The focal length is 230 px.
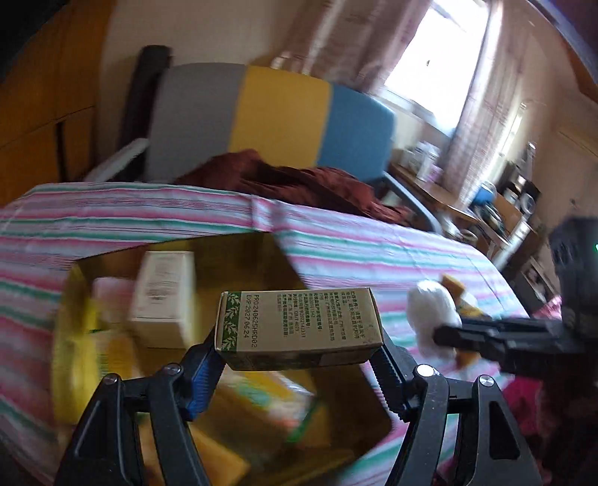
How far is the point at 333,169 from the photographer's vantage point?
0.695 meters

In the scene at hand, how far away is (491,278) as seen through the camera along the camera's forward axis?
0.583 m

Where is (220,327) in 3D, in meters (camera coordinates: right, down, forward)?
(-0.034, 0.029, 0.095)

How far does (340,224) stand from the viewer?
50.1 centimetres

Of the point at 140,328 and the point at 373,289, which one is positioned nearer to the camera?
the point at 140,328

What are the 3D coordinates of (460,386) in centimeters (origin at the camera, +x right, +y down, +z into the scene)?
(6.5, 5.0, 6.4)

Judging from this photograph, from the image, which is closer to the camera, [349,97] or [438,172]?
[349,97]

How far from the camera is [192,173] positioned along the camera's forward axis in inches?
21.33

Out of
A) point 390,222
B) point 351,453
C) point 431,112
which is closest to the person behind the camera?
point 351,453

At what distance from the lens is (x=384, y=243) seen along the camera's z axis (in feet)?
1.640

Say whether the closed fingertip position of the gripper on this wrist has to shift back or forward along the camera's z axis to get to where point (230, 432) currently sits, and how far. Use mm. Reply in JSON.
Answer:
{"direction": "forward", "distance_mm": 29}

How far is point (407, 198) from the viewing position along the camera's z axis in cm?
91.9

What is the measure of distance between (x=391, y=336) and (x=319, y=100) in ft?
3.184

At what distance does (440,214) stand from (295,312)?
1.368 meters

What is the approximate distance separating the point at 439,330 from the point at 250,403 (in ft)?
0.543

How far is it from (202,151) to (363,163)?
0.742 m

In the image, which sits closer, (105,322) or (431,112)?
(105,322)

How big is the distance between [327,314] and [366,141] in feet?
3.580

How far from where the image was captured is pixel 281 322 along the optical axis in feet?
0.324

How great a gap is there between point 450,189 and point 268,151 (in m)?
1.358

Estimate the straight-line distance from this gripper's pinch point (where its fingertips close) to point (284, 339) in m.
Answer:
0.037

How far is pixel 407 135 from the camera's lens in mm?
1253

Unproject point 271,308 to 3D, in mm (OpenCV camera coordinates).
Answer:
(-12, 21, 104)

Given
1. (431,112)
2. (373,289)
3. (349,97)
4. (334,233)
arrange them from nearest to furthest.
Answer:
(373,289) → (334,233) → (349,97) → (431,112)

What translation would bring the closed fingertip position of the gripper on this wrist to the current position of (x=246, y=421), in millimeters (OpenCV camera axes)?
(-46, 112, 39)

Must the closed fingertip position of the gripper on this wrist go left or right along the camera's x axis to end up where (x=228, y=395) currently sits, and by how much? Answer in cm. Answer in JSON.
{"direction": "left", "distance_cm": 6.0}

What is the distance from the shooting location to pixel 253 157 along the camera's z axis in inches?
23.44
